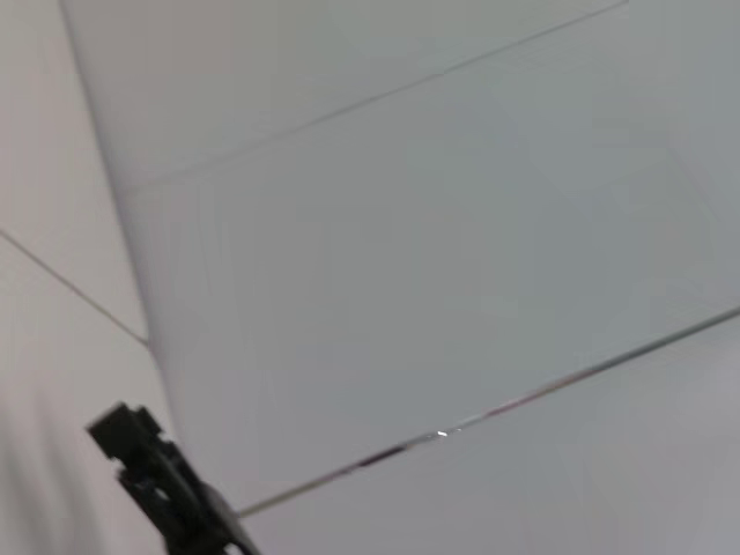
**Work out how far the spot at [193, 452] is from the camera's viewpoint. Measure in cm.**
63.7 cm

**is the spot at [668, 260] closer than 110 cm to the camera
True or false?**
true

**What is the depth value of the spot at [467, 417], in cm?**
62.5 cm

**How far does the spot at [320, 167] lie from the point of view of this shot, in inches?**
28.3 in

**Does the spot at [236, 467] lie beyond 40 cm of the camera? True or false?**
true

